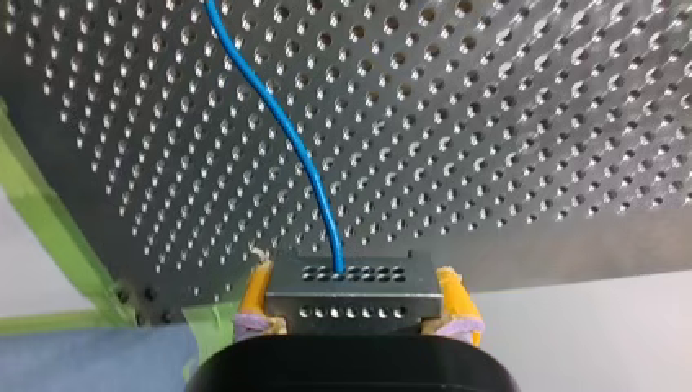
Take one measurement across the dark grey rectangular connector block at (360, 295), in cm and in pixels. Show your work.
Real size: about 4.0 cm
Edges: (266, 294), (441, 296)
Apparent size = sqrt((441 - 266)^2 + (296 - 294)^2) = 175 px
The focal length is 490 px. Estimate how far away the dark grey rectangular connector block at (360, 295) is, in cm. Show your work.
Depth = focal length * real size / apparent size = 490 * 4.0 / 175 = 11.2 cm
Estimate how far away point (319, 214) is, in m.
0.37
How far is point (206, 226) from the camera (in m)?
0.38
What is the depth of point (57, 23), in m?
0.30
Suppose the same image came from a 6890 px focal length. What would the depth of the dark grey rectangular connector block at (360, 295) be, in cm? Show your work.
Depth = focal length * real size / apparent size = 6890 * 4.0 / 175 = 157.5 cm
